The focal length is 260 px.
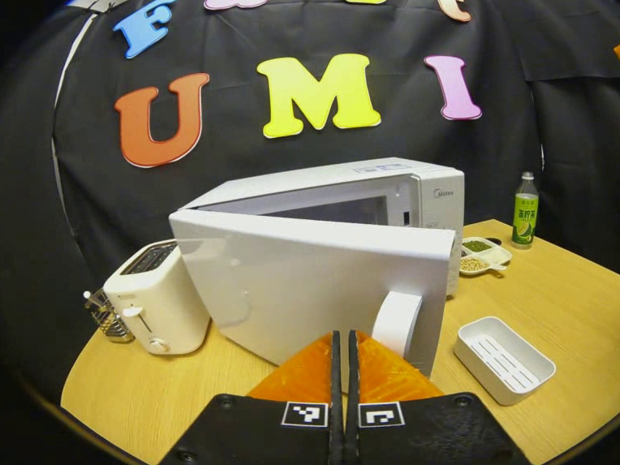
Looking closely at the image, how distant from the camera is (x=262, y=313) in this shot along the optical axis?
24.2 cm

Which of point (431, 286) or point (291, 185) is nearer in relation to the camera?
point (431, 286)

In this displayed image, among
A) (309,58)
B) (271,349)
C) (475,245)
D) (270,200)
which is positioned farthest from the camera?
(309,58)

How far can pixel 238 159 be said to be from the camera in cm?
68.1

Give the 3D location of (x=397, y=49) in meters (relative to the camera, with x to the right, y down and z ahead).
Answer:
(0.260, -0.700, 0.625)

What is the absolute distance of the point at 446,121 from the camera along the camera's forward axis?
688 mm

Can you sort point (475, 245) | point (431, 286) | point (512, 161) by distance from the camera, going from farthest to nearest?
point (512, 161) → point (475, 245) → point (431, 286)

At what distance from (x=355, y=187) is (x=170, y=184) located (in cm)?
56.5

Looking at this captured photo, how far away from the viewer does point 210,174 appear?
0.673 m

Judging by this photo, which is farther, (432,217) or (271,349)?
(432,217)

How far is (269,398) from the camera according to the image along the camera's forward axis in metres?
0.079

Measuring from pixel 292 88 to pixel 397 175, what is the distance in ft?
1.740

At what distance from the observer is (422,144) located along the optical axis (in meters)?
0.718

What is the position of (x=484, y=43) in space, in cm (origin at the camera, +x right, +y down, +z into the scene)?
(62.1, -83.2, 55.6)

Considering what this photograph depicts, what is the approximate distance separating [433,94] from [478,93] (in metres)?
0.192

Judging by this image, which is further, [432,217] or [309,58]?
[309,58]

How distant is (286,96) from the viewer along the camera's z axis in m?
0.654

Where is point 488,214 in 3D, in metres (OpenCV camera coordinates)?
(0.655, -0.072, 0.794)

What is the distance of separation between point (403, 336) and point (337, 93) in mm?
765

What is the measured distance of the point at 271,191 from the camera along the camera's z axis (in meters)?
0.338

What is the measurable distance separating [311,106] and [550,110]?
914 millimetres

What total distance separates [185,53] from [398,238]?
0.871m

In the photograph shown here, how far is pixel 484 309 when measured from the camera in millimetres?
346
